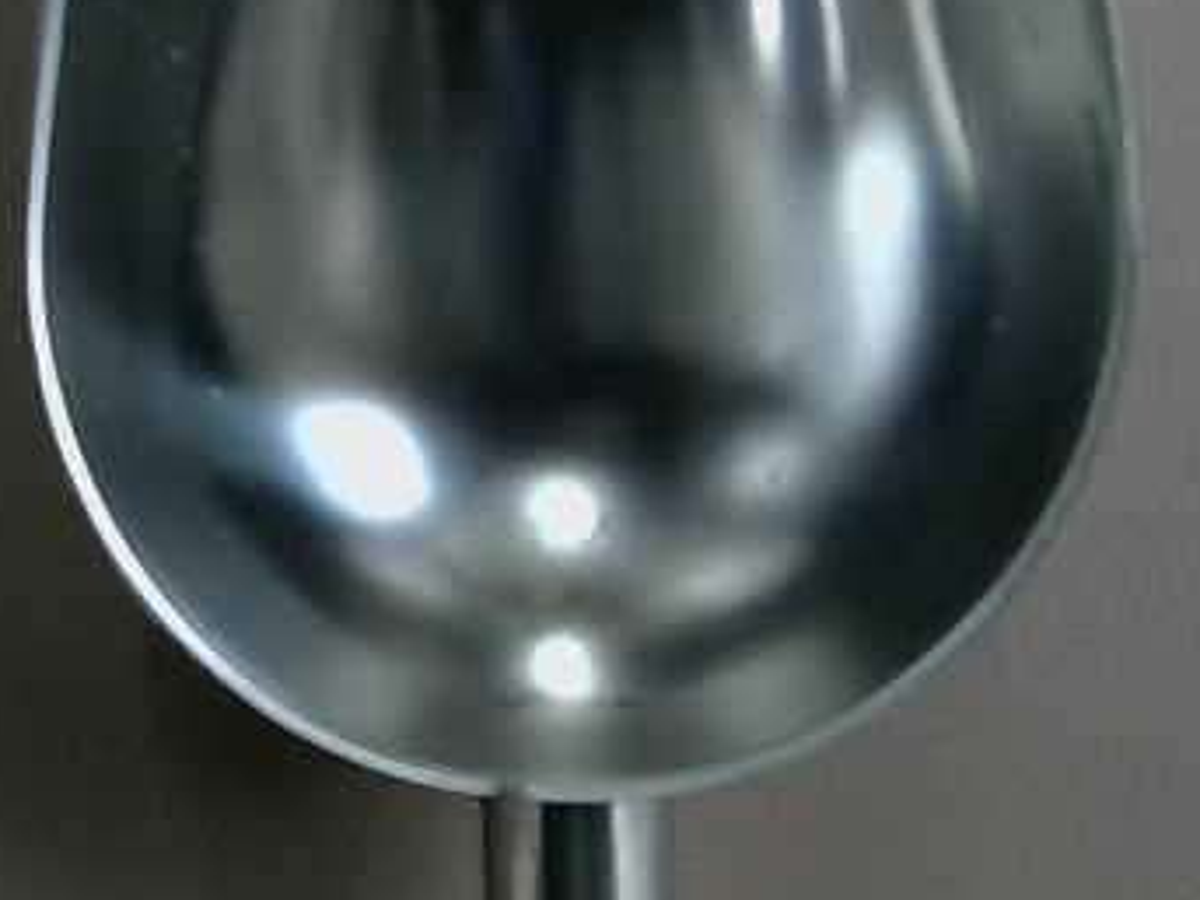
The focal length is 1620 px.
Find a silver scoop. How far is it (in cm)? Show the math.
Pixel: (582, 215)
Opposite edges: (57, 427), (1093, 427)
Apparent size = 1093 − 57 = 1036 px
Real size ≈ 8.8 cm
Distance from the camera = focal length × real size ÷ apparent size = 1620 × 8.8 ÷ 1036 = 13.8 cm
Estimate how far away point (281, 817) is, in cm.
18.4
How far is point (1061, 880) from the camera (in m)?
0.18
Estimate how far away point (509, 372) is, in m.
0.14
